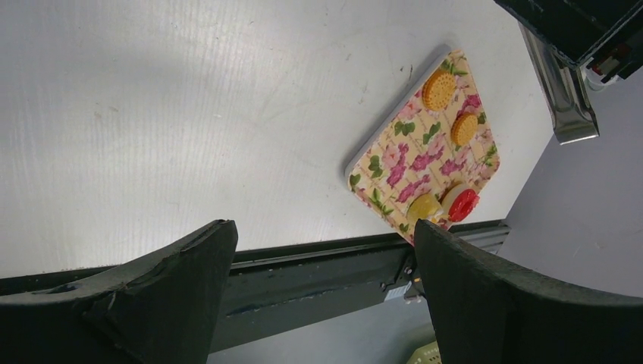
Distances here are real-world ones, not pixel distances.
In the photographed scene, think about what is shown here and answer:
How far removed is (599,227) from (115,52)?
0.869 metres

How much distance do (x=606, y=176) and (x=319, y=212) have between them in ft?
2.083

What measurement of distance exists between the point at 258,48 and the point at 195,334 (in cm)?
23.4

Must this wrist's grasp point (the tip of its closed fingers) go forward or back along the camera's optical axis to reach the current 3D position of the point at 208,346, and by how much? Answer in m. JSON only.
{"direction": "back", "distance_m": 0.028}

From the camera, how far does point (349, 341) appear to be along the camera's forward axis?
2.081 ft

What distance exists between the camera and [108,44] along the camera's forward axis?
219 mm

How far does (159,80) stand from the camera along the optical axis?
0.245 meters

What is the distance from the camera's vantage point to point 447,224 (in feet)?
1.917

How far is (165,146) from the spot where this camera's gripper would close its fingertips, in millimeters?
186

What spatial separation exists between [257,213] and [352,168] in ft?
0.394

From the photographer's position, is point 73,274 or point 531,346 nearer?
point 531,346

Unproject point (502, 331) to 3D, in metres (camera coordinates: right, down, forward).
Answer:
(0.040, 0.033, 0.074)

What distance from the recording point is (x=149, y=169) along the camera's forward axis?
27.2 cm

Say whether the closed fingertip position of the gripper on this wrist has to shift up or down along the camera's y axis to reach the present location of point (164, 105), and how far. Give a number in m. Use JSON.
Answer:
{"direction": "up", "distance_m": 0.081}

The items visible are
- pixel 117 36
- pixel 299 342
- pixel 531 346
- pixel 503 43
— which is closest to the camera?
pixel 531 346

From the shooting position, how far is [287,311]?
474 millimetres

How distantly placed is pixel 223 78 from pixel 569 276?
2.746 ft

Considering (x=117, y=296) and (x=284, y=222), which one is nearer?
(x=117, y=296)

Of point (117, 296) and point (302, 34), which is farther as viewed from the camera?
point (302, 34)

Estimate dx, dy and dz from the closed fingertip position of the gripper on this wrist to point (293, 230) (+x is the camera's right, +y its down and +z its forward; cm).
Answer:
(-3.8, 3.6, 25.1)

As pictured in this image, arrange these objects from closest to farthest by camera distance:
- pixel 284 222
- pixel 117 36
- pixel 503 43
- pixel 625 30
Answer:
pixel 625 30 < pixel 117 36 < pixel 284 222 < pixel 503 43

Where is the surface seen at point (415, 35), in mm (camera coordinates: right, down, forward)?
(98, -165, 359)

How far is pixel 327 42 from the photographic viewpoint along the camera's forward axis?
12.02 inches

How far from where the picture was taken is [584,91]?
223 mm

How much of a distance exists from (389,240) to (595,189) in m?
0.485

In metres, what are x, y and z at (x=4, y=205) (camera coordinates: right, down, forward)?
(-0.227, 0.014, 0.230)

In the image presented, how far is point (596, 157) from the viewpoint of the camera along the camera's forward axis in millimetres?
672
